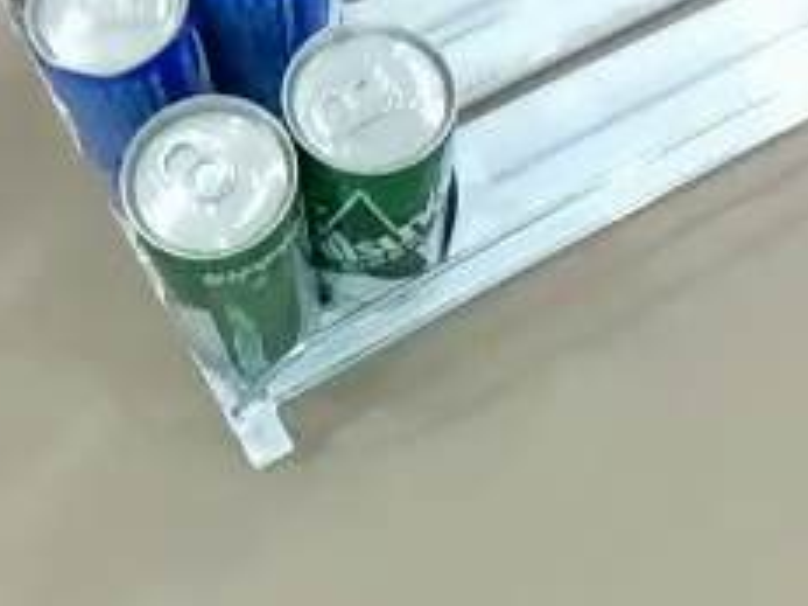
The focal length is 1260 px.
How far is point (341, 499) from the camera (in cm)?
48.2
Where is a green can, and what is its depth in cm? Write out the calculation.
Location: (215, 187)
Opposite edges: (157, 269), (299, 201)
Size in pixels = sqrt((299 - 157)^2 + (269 - 201)^2) = 157 px
Physical size: about 4.7 cm
Depth = focal length * physical size / size in pixels = 1260 * 4.7 / 157 = 37.7 cm
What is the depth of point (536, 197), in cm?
50.0
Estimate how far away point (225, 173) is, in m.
0.359
